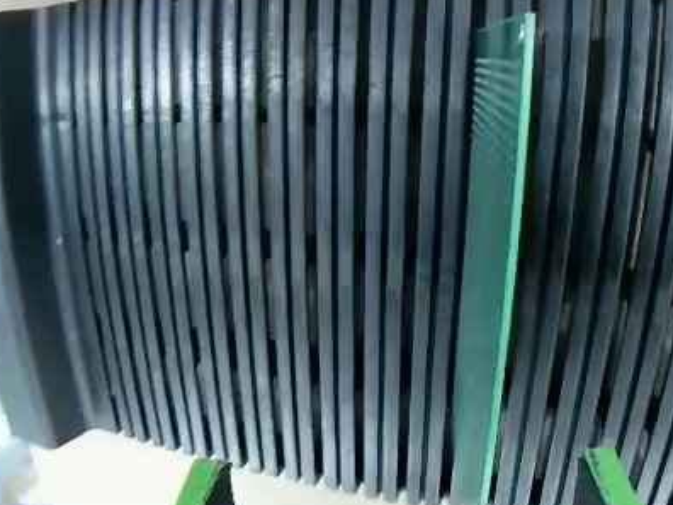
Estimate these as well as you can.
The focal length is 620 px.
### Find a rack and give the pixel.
(204,216)

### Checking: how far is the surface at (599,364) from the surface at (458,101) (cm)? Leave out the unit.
8.8

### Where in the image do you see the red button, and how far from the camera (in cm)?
no red button in view

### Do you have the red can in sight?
no

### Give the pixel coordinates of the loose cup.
not in the image

